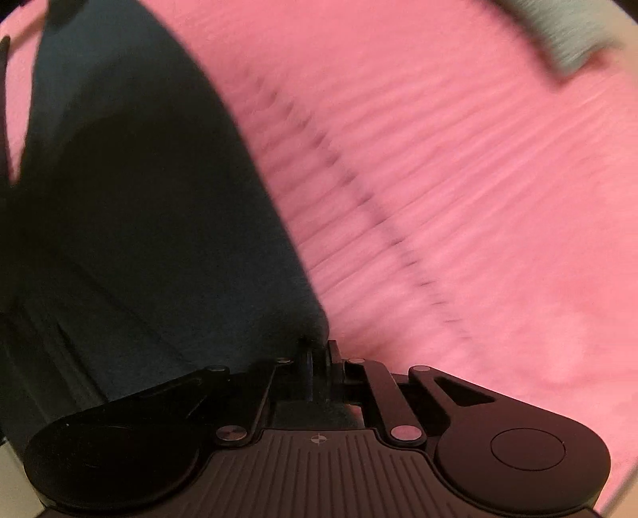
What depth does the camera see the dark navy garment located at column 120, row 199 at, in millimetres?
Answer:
186 mm
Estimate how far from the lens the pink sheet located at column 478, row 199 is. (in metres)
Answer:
0.209 m
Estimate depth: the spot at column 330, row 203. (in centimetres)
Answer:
19.9 cm
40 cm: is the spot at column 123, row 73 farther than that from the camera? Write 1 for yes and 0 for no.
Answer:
0
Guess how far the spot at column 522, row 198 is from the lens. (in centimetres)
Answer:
21.5 cm
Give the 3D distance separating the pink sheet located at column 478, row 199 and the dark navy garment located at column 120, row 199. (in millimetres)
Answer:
280 mm
